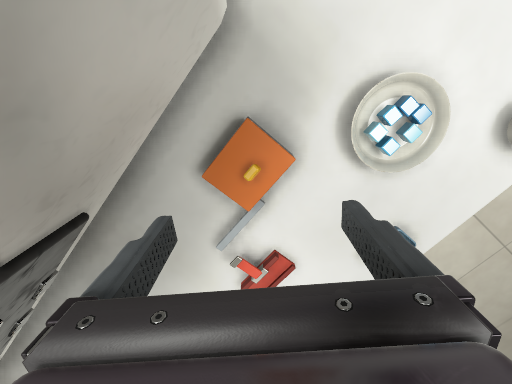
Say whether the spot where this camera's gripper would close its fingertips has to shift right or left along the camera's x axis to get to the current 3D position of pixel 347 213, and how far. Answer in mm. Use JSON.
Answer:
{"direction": "right", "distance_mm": 55}

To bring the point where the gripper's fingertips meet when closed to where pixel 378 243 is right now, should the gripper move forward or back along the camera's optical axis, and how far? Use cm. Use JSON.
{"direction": "back", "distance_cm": 5.2}

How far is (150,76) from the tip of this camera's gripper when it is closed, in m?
0.186

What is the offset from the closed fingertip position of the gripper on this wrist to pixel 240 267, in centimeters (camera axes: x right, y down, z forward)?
(-3.1, 12.7, 31.2)

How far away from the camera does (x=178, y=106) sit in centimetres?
39.3

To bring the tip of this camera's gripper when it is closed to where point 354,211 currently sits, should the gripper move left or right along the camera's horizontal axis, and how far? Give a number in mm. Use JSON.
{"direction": "right", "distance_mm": 56}

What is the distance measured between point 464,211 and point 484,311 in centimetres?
200.1

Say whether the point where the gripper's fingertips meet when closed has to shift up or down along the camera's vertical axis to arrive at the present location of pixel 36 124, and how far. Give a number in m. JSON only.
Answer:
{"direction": "up", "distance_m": 0.060}

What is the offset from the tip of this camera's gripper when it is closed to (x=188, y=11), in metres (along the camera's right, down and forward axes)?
(-0.061, -0.181, 0.056)

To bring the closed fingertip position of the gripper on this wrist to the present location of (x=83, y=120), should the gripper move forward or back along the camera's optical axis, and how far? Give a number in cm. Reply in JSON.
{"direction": "forward", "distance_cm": 2.6}

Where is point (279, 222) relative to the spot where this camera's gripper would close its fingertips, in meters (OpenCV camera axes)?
(0.044, 0.039, 0.307)

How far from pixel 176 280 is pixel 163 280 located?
0.028 m

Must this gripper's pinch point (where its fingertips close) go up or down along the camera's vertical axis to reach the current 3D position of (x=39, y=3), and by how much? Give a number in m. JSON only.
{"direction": "up", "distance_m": 0.097}

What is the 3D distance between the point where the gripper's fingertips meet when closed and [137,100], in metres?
0.189

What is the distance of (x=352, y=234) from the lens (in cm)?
14.1

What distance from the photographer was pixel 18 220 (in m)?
0.204

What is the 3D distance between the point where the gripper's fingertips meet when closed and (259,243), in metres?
0.335

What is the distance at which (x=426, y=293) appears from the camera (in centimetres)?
6.6

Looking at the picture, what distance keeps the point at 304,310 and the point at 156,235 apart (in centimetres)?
10.0

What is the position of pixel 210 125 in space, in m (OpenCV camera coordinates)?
(-0.075, -0.110, 0.404)
